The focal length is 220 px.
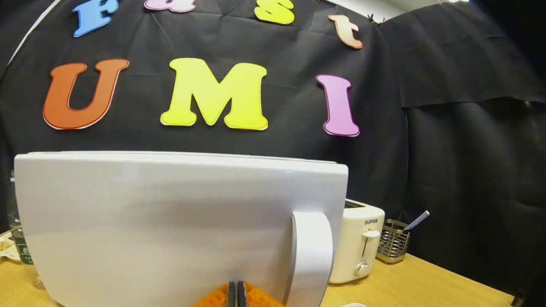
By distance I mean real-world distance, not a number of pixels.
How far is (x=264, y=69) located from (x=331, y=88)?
264mm

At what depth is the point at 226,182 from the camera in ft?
0.414

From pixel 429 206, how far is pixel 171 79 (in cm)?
113.3

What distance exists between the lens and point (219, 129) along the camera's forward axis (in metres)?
0.667

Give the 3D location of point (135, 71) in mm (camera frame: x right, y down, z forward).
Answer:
(-430, -328, 577)

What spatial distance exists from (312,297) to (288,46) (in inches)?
36.32

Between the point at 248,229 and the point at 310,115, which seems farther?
the point at 310,115

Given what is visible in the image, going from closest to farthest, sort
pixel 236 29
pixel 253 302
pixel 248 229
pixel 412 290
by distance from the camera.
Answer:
pixel 253 302
pixel 248 229
pixel 412 290
pixel 236 29

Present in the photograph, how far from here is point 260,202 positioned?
0.129 metres

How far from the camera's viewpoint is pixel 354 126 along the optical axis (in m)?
0.811

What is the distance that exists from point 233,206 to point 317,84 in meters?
0.782

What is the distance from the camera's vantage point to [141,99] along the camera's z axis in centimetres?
58.0

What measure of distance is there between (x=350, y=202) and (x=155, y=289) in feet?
1.327

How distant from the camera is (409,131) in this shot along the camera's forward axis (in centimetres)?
90.3

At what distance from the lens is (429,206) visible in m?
0.756

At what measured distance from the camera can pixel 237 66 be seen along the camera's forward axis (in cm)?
71.9

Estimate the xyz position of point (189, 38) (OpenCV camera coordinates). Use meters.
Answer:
(-0.278, -0.493, 0.667)

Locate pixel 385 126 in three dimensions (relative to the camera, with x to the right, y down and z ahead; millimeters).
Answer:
(496, -151, 876)

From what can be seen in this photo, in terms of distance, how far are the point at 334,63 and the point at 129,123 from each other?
0.817 metres

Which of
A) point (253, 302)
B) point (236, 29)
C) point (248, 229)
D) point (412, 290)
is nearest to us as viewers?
point (253, 302)

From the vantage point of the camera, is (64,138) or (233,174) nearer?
(233,174)

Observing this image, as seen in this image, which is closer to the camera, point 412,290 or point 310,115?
point 412,290

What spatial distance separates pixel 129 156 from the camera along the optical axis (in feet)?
0.384
